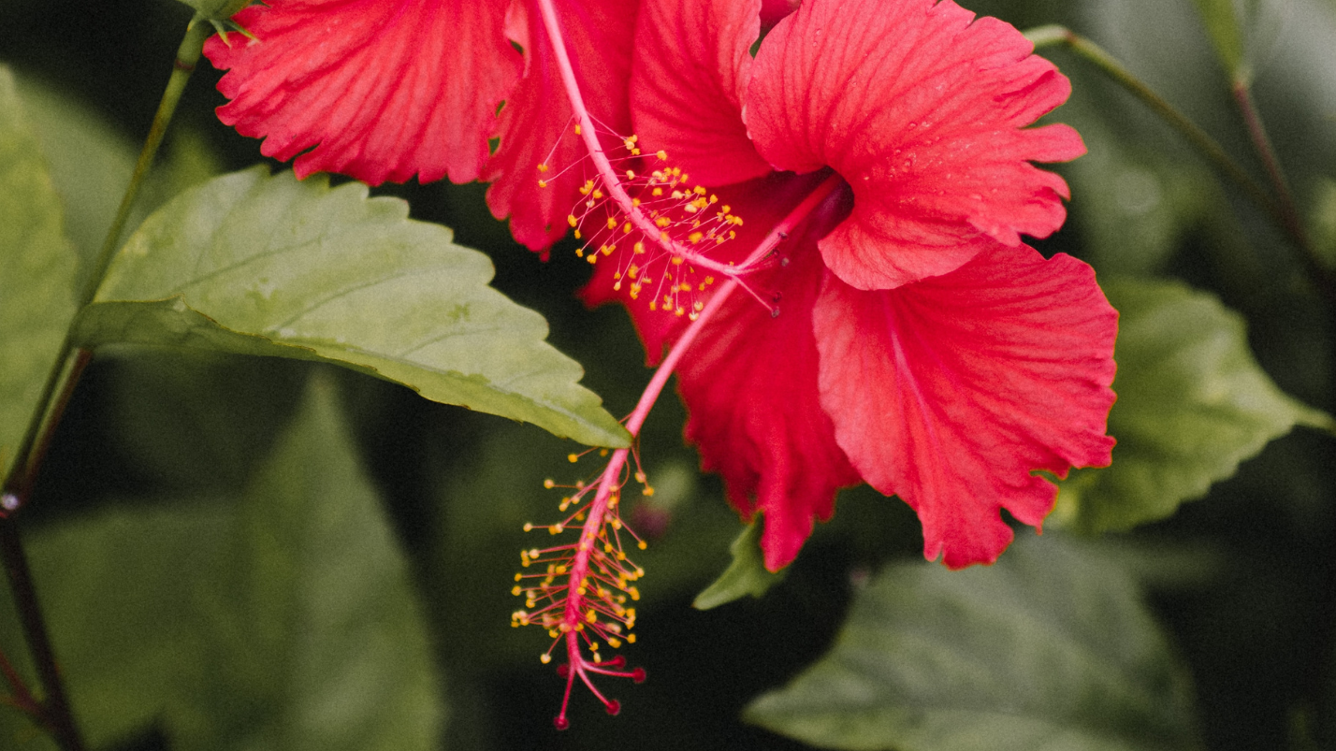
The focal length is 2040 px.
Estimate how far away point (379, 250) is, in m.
0.26
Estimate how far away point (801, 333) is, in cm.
27.1
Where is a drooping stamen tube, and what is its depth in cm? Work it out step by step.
Position in the image: (603, 521)
Edge pixels: (559, 727), (828, 175)
Size in pixels = sqrt((828 - 559)^2 + (727 - 175)^2) = 614 px
Actual size ≈ 7.8 cm
Distance = focal length * actual size / size in pixels = 2040 * 7.8 / 614 = 25.9 cm
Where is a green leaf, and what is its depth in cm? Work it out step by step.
Position in the image: (341, 299)
Edge pixels: (129, 240), (618, 425)
Size in pixels = sqrt((618 - 129)^2 + (425 - 240)^2) = 523 px
Actual size ≈ 6.5 cm
Distance = focal length * actual size / size in pixels = 2040 * 6.5 / 523 = 25.4 cm
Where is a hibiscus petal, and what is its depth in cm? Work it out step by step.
Position in the image: (760, 375)
Edge pixels: (733, 187), (780, 567)
Size in pixels = sqrt((780 - 733)^2 + (567 - 187)^2) = 383 px
Actual size ≈ 5.1 cm
Distance = focal length * actual size / size in pixels = 2040 * 5.1 / 383 = 27.2 cm
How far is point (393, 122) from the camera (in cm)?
27.0
